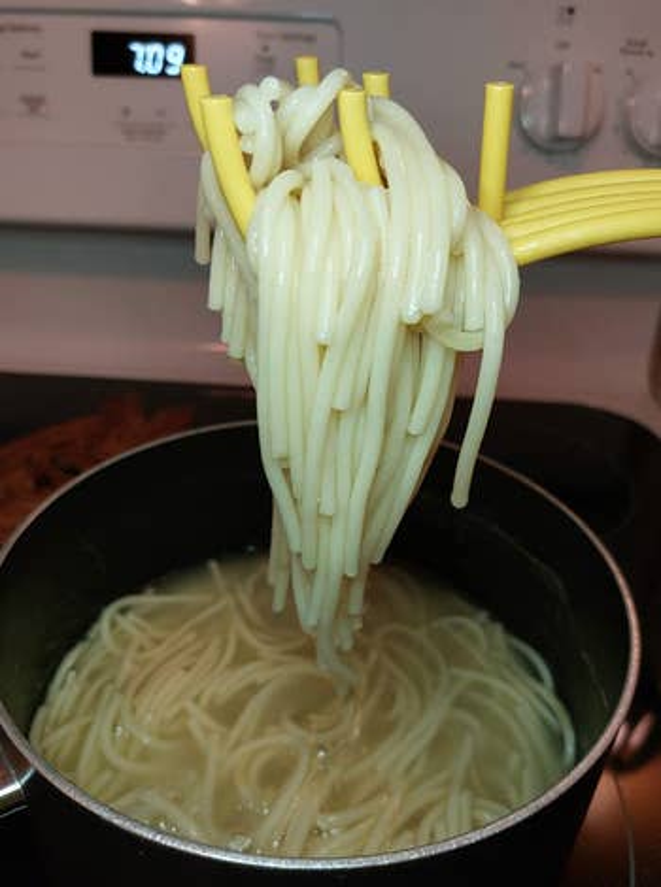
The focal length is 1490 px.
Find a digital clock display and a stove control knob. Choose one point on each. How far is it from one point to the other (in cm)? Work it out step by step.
Digital clock display: at (140, 53), depth ≈ 90.5 cm
Stove control knob: at (561, 104), depth ≈ 88.3 cm
Difference across the image ≈ 25.5 cm
Depth difference = 90.5 - 88.3 = 2.2 cm
Total distance = √(difference across the image² + depth difference²) = √(25.5² + 2.2²) = 25.6 cm
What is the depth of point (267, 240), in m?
0.653
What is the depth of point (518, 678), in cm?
90.0
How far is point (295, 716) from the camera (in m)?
0.867
